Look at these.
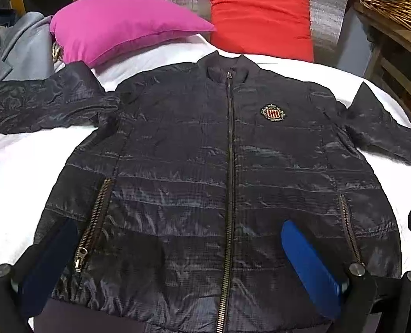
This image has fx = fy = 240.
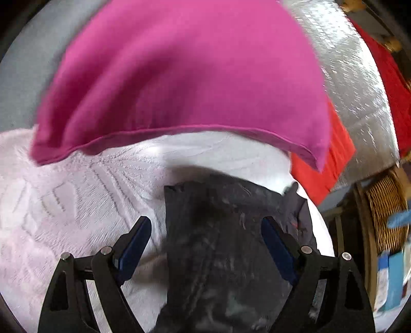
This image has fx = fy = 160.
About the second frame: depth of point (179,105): 65 mm
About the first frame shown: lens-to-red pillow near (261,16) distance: 726 mm
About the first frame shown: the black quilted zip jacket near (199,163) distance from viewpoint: 356 mm
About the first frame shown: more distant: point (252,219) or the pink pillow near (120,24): the pink pillow near (120,24)
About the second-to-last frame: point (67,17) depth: 456 mm
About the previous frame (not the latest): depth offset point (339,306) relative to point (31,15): -440 mm
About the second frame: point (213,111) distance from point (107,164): 133 mm
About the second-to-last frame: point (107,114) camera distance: 403 mm
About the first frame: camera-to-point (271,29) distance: 729 mm
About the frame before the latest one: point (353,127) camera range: 377 mm
